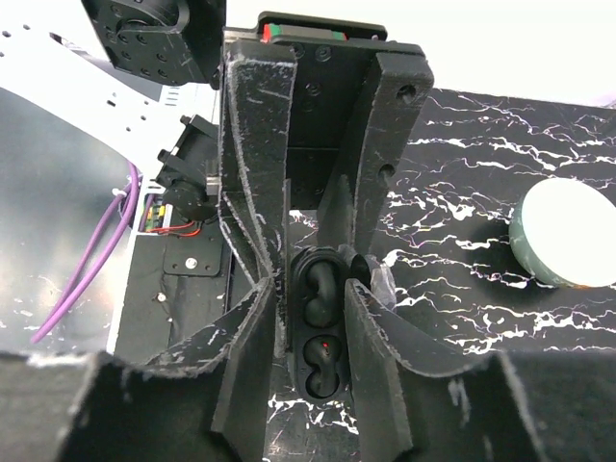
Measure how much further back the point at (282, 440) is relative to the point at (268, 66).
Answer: Approximately 30.4 cm.
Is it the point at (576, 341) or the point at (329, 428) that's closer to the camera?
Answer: The point at (329, 428).
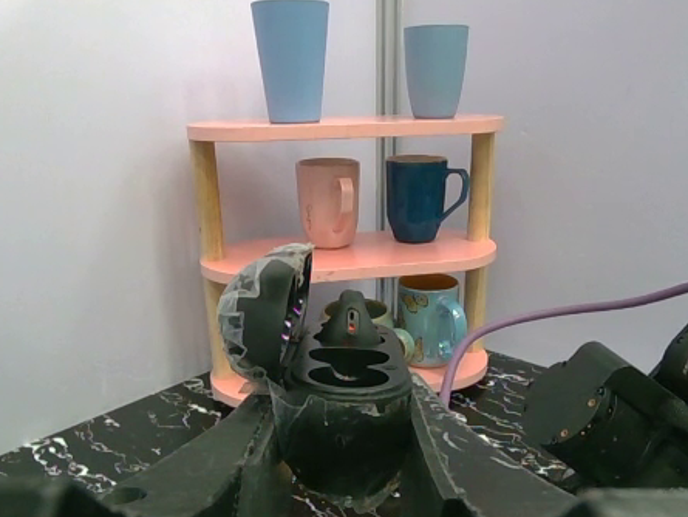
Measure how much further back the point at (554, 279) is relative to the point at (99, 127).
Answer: Approximately 19.4 cm.
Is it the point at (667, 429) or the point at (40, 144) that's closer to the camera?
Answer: The point at (667, 429).
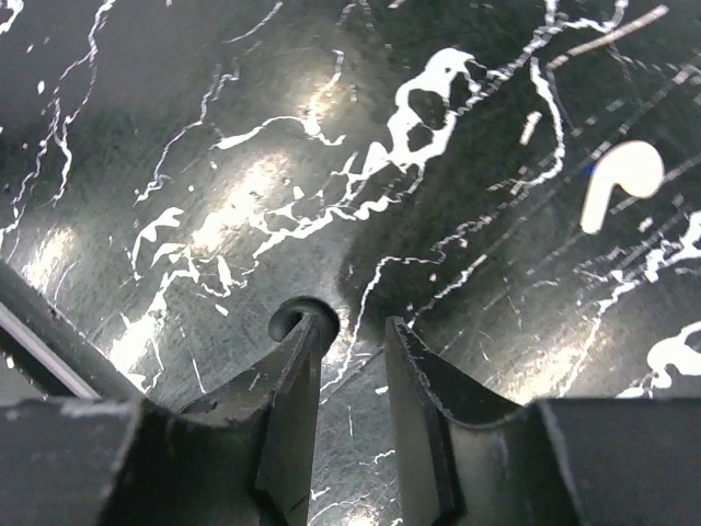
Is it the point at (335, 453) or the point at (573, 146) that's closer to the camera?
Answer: The point at (573, 146).
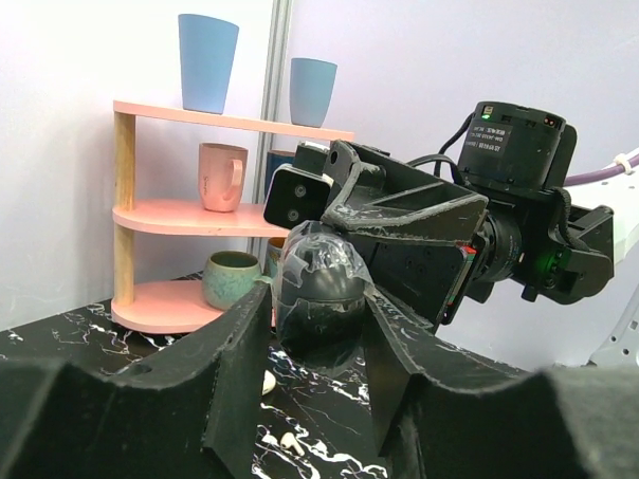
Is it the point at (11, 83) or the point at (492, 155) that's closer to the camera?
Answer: The point at (492, 155).
